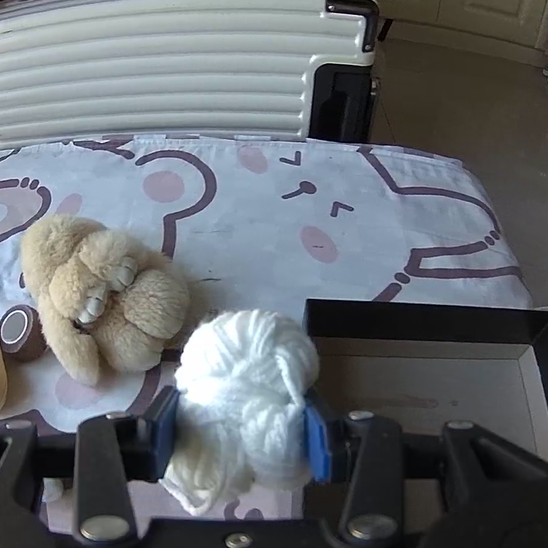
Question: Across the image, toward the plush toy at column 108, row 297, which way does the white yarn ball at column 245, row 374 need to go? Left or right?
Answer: left

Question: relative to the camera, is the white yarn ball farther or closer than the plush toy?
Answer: closer

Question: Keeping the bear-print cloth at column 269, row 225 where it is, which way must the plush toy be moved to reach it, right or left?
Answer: right

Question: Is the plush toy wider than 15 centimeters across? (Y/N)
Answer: N

